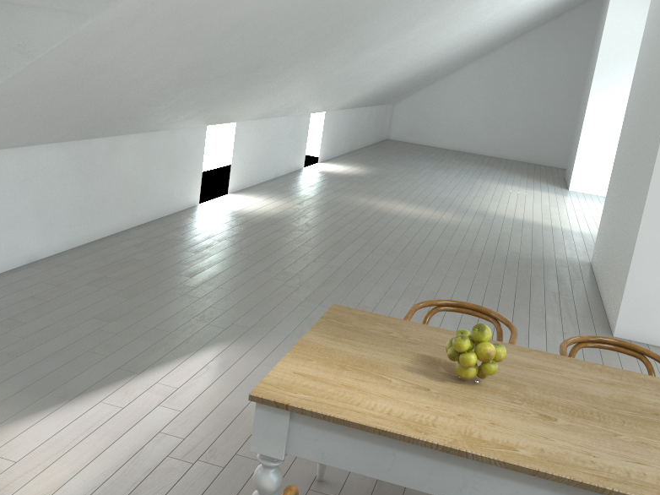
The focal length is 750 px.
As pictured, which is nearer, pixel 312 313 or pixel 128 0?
pixel 128 0

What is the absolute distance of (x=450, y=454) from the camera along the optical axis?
2.23 m

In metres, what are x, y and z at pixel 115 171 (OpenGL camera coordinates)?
(-1.91, 0.68, -6.62)

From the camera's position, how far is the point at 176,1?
398 centimetres

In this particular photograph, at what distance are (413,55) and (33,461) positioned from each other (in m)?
9.43

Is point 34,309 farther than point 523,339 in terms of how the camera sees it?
No

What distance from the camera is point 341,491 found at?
3.33 meters

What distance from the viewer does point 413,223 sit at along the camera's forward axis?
364 inches

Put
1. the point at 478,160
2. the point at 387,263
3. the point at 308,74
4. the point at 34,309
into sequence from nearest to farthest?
1. the point at 34,309
2. the point at 387,263
3. the point at 308,74
4. the point at 478,160

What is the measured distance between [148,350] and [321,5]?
9.43 feet

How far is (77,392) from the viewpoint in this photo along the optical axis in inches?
151

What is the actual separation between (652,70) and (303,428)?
571 cm

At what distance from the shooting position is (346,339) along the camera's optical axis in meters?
2.88

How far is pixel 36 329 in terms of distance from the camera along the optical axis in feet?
14.8

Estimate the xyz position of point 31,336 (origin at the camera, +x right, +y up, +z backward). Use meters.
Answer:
(-1.76, -0.52, -4.41)

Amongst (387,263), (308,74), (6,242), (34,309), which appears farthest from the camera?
(308,74)

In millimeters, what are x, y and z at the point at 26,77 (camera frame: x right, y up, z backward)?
(-1629, 913, -3982)

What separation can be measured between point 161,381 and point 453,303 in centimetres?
164

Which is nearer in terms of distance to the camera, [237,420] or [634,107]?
[237,420]

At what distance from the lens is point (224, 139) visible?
75.5ft

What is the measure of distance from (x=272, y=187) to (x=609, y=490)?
333 inches

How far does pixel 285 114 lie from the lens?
10.7 meters

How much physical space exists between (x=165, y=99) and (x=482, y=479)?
4.65 m
